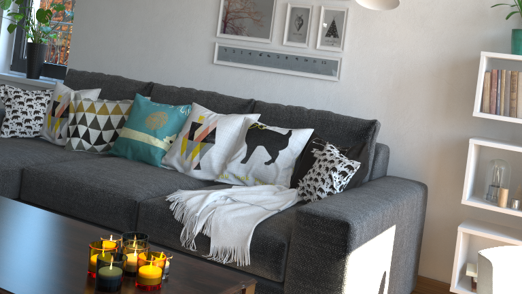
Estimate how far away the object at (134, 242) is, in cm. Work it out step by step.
Endpoints: (120, 243), (149, 243)
Actual size ≈ 8.4 cm
Size in pixels = 149 - 120 = 29 px
Focal length ≈ 600 px
Distance = focal length * actual size / size in pixels = 600 * 8.4 / 29 = 173.8 cm
